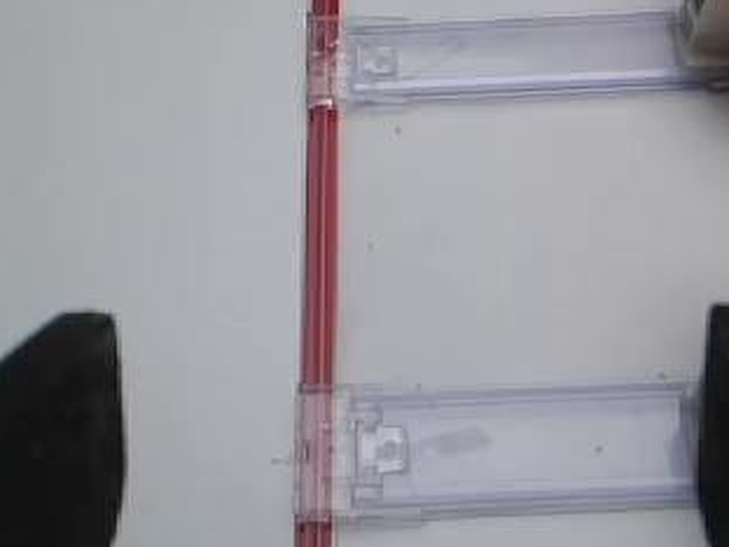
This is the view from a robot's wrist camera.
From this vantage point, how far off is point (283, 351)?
The camera depth at point (283, 351) is 36.1 centimetres.
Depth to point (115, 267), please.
The depth of point (115, 267) is 37.9 centimetres.
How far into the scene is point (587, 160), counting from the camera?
From the lens, point (587, 160) is about 38.4 centimetres away.
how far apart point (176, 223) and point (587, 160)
The Euclidean distance from point (176, 223) to point (587, 160) measures 14.0 centimetres.
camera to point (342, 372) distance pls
Measured from the camera, point (342, 372) is 35.7 centimetres away.
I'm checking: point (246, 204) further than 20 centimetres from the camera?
Yes
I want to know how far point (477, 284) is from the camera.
Measured from the camera, point (477, 284) is 36.7 centimetres away.
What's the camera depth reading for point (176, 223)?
Relative to the camera, point (176, 223) sits at a depth of 38.5 centimetres.
